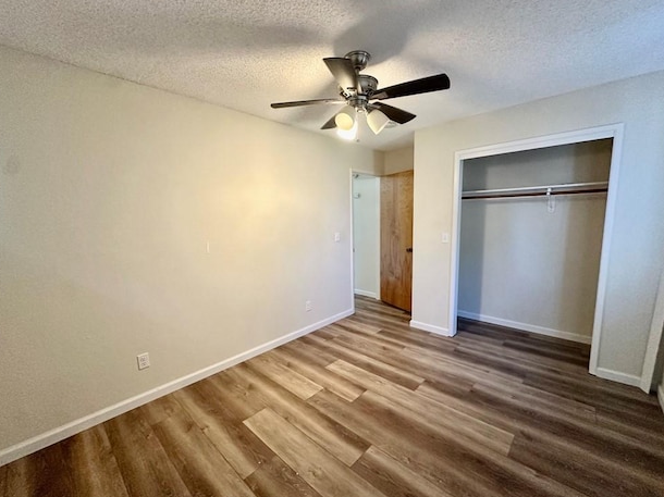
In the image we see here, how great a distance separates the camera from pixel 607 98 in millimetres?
2206

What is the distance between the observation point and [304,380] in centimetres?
244

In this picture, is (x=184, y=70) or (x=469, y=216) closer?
(x=184, y=70)

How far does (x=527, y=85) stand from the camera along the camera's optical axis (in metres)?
2.22

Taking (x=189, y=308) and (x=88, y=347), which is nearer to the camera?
(x=88, y=347)

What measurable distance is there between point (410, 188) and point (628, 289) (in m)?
2.44

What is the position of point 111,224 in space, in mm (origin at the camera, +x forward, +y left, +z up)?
(1970, 1553, 168)

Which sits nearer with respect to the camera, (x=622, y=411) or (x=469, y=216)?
(x=622, y=411)

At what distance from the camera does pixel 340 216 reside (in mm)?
3703

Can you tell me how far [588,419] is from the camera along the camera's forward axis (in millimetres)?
1887

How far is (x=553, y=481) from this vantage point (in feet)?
4.78

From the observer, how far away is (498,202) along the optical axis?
3430 mm

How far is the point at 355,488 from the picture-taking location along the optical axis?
1449mm

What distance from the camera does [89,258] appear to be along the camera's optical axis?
1895 mm

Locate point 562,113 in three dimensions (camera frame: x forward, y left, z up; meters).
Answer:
(2.40, -1.97, 1.15)

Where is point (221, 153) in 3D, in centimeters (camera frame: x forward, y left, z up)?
(252, 99, 85)

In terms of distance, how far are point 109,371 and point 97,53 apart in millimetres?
2098

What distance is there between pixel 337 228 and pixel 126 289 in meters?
2.35

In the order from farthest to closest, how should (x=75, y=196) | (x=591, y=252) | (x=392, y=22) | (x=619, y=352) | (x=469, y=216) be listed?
1. (x=469, y=216)
2. (x=591, y=252)
3. (x=619, y=352)
4. (x=75, y=196)
5. (x=392, y=22)

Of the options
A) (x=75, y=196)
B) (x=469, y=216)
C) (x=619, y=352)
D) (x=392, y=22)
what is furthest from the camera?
(x=469, y=216)

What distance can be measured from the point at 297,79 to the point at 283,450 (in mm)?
2491

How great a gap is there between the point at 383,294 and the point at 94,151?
3.94 meters

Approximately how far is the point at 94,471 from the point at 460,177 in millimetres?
3751
